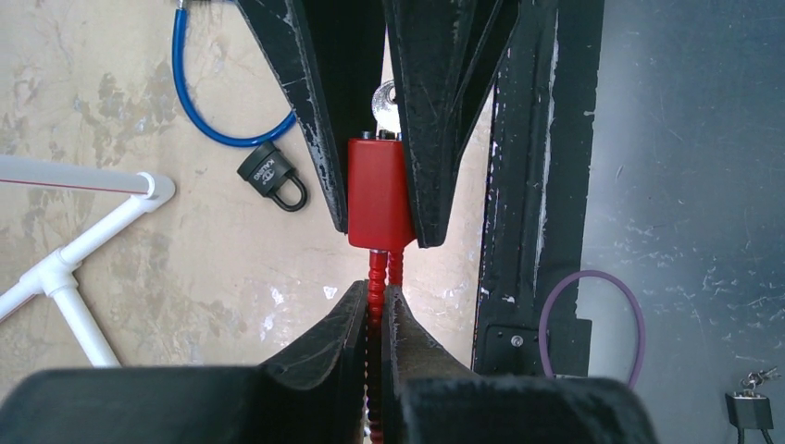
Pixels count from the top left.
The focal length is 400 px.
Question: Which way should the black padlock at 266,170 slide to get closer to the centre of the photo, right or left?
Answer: right

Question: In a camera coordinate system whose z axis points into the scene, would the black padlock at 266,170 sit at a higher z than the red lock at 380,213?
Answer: yes

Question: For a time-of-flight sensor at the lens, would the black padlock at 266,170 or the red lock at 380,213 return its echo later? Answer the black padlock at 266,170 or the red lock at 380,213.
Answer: the black padlock

